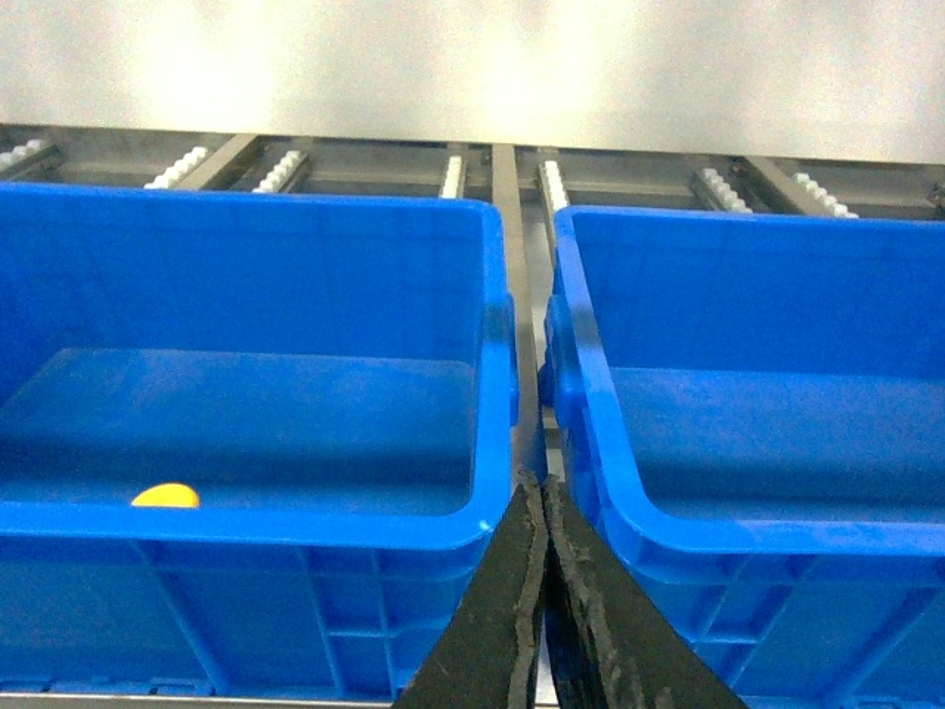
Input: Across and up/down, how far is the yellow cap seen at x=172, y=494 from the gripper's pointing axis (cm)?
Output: left: 19 cm and down: 15 cm
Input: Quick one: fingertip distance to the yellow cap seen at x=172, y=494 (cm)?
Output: 30 cm
